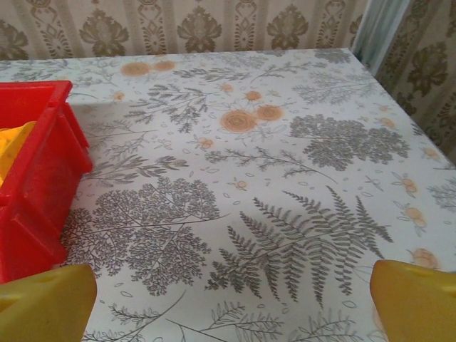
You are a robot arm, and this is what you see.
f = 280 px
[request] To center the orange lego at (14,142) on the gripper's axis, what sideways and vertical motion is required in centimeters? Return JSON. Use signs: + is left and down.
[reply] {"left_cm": 15.3, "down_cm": -0.7}
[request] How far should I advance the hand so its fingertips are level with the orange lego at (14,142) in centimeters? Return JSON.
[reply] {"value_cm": 11.6}
